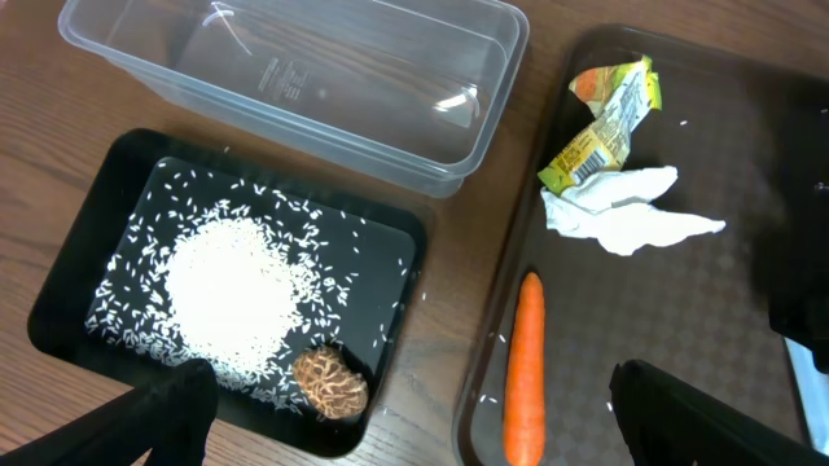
<question>What distance is the black tray at pixel column 329, row 439 from the robot's fingertips (millimetres)? No need to be exact.</question>
<answer>265 millimeters.</answer>
<question>To point the jaws dead-on at the orange carrot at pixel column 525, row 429, how much should they move horizontally and vertically in the tool frame (millimetres)? No need to be exact.</question>
<answer>Right: 77 millimeters, down: 186 millimeters.</answer>
<question>Find: distance between gripper tips and the white tissue. Report lengths in millimetres. No need to be exact.</question>
<answer>277 millimeters.</answer>
<question>How far is the orange carrot in front of your fingers, counting only the gripper's forward direction (millimetres)? No need to be exact.</question>
<answer>137 millimeters.</answer>
